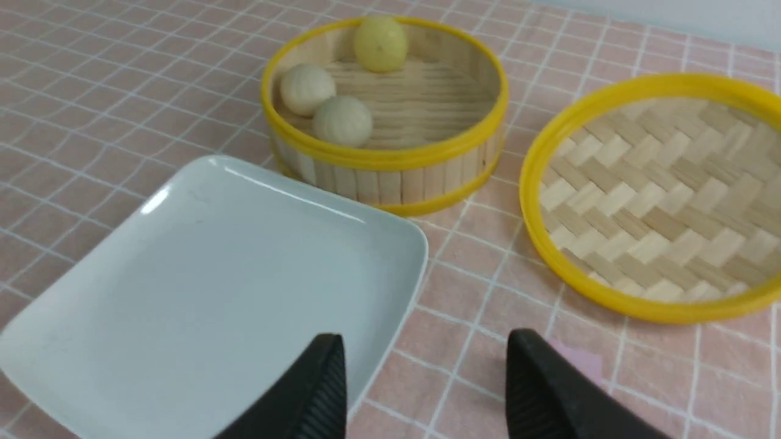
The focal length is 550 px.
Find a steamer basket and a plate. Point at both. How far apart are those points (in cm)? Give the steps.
Steamer basket: pixel (424, 163), depth ~ 43.6 cm
Plate: pixel (251, 263), depth ~ 43.6 cm
Offset across the image ~ 15.7 cm
Depth offset = 43.6 - 43.6 = 0.0 cm
Distance = sqrt(offset across the image**2 + depth offset**2) = sqrt(15.7**2 + 0.0**2) = 15.7 cm
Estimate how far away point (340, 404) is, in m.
0.109
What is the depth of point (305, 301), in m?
0.410
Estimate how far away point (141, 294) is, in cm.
41.7
